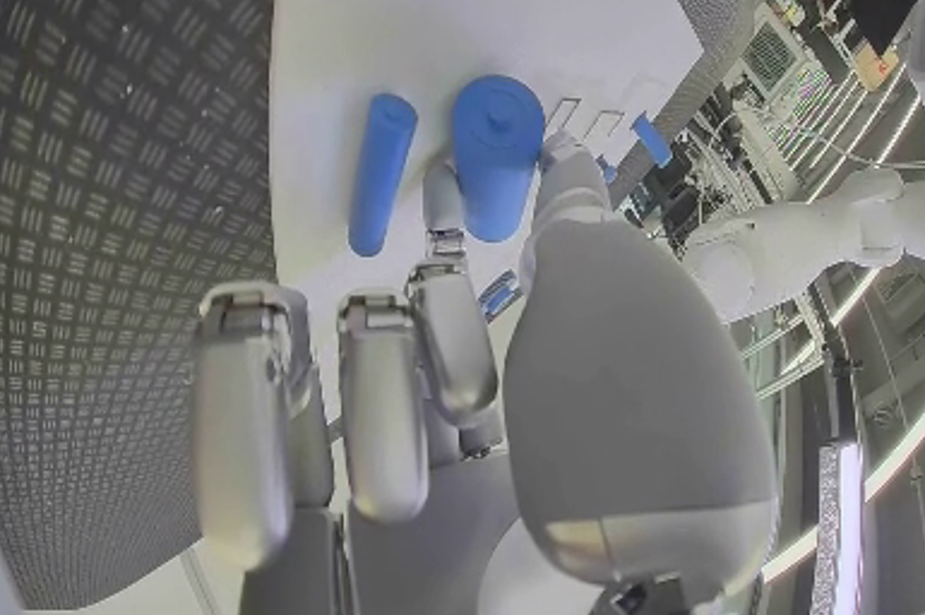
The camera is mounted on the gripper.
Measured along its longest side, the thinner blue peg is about 5 centimeters.
